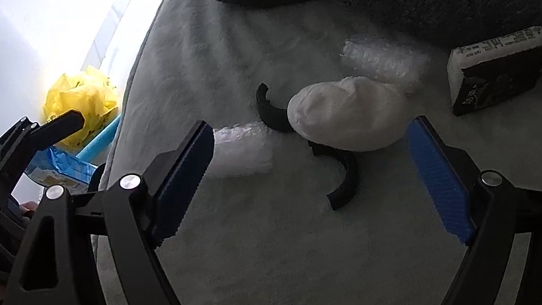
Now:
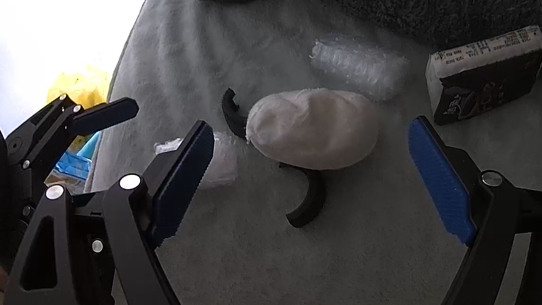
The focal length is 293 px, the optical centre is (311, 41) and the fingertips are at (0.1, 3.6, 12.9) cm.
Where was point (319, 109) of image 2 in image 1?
[363, 92]
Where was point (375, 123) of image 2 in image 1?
[407, 109]
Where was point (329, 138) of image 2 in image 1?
[372, 119]
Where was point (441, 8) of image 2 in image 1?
[458, 12]
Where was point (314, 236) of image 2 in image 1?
[350, 217]
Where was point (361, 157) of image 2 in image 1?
[397, 138]
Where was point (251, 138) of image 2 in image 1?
[298, 121]
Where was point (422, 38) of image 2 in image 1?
[440, 38]
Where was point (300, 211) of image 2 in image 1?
[339, 193]
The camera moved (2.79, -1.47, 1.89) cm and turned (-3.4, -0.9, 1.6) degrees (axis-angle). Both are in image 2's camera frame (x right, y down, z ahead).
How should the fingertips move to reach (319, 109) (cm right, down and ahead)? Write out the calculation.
In image 1: (363, 92)
Lens distortion: small
With the camera's turn undone = (363, 92) rotated by (3.4, 0.9, -1.6) degrees = (368, 73)
Shift in x = 368 - 319 = 49 px
Pixels from centre = 368 - 311 = 57 px
Depth = (focal length · move right - pixels from centre · move ahead) / shift = (293 · 2.79 - 57 · 1.89) / 49 = (817.47 - 107.73) / 49 = 709.74 / 49 = 14.5 cm
Right of the camera = (x - centre x) · depth / focal length = (319 - 311) · 14.5 / 293 = 0.4 cm
Down from the camera = (y - centre y) · depth / focal length = (109 - 41) · 14.5 / 293 = 3.4 cm
From the fingertips = (right, down, depth) - fingertips = (0.4, 3.4, 14.5) - (0.1, 3.6, 12.9) = (0.3, -0.2, 1.6) cm
If I closed now, would that point be between the fingertips? no
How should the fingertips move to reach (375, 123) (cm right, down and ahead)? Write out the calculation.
In image 1: (407, 109)
Lens distortion: too large to triangulate
Depth by eye ≈ 14.6 cm
Right of the camera ≈ 3.4 cm
Down from the camera ≈ 4.3 cm
From the fingertips = (right, down, depth) - fingertips = (3.4, 4.3, 14.6) - (0.1, 3.6, 12.9) = (3.3, 0.7, 1.7) cm
If I closed now, would that point be between the fingertips? maybe
